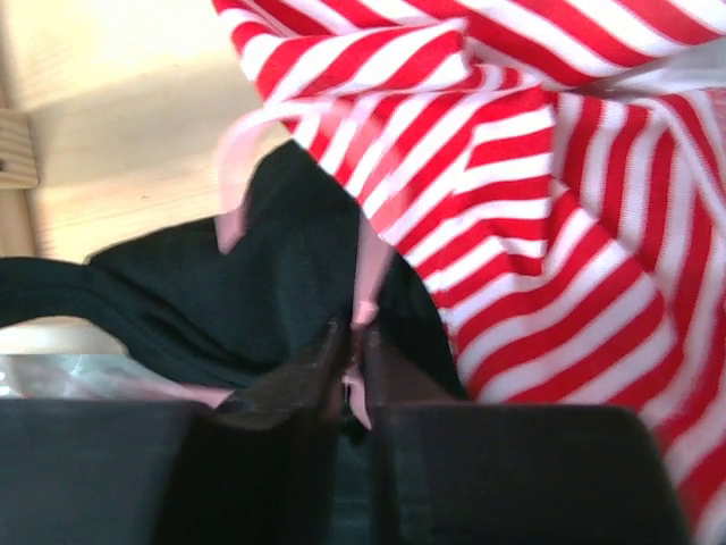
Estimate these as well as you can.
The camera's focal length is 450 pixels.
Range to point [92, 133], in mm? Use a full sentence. The z-distance from the camera to point [92, 133] is 259 millimetres.
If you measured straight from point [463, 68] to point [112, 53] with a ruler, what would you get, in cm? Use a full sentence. The real-world distance between point [463, 68] and point [112, 53] is approximately 24.7 centimetres.
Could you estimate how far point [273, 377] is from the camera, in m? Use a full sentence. The distance between the lens and point [273, 377] is 0.093 metres.
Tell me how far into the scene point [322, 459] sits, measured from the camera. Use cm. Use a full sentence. Seen from the camera, point [322, 459] lies at a depth of 7.9 centimetres.
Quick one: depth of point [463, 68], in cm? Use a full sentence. Seen from the camera, point [463, 68] lies at a depth of 7.8 centimetres.
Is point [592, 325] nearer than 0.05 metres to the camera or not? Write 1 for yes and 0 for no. 0
